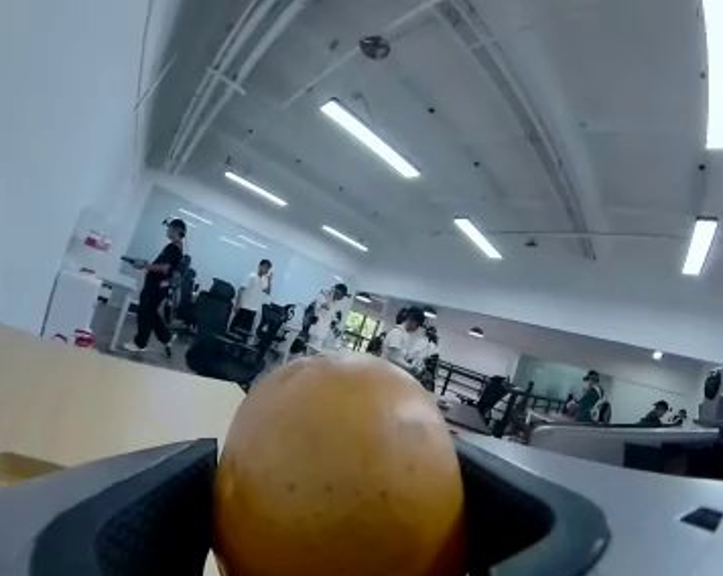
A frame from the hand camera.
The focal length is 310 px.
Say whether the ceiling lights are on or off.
switched on

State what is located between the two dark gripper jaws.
a round orange fruit

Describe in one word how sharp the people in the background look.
Blurry

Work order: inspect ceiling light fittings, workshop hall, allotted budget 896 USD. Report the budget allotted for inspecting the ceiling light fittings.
The allotted budget is 896 USD.

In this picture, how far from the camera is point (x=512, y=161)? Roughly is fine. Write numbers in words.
ten feet

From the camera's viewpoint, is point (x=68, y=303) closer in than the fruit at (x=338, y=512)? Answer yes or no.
no

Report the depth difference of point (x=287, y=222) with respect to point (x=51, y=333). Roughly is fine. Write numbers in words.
thirteen feet

